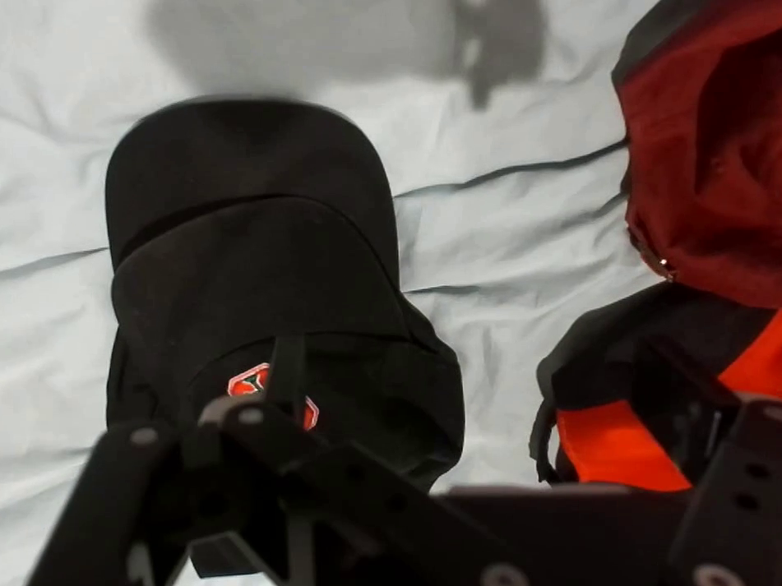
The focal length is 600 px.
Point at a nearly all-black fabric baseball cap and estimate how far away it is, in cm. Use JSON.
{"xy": [251, 214], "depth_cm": 31.4}
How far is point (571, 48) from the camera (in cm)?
30.3
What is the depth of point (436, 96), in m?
0.32
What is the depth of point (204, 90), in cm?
31.1
